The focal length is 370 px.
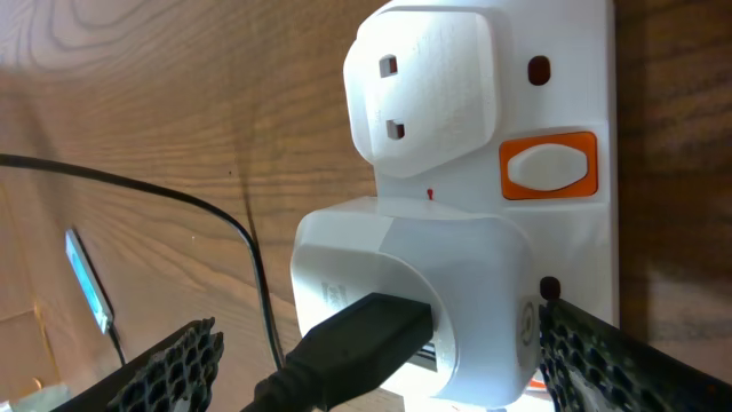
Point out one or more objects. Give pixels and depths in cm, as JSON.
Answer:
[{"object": "black connector", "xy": [356, 337], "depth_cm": 6.8}, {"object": "socket", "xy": [573, 79], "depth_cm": 8.5}, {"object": "orange switch", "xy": [550, 168], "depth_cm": 9.2}]

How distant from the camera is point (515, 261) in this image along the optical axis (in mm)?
79

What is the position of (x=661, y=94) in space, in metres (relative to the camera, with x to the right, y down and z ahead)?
(0.075, -0.028, 0.093)

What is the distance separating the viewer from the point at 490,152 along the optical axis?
9.7 centimetres

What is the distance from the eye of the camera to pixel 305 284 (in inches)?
4.13

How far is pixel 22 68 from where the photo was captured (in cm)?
50.8

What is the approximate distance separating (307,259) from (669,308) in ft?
0.331

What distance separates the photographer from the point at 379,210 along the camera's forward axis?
0.102 m

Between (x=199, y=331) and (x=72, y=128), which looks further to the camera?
(x=72, y=128)

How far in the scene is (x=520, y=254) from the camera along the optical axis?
0.081 meters

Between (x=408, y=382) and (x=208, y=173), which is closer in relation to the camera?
(x=408, y=382)

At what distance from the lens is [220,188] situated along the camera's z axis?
0.240 m

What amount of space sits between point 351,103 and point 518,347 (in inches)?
3.26

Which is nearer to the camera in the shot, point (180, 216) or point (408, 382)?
point (408, 382)

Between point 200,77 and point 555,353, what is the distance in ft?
0.763

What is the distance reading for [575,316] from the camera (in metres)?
0.080

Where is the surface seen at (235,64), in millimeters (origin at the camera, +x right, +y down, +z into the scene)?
(-70, -76, 203)

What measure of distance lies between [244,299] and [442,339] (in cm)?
20.2
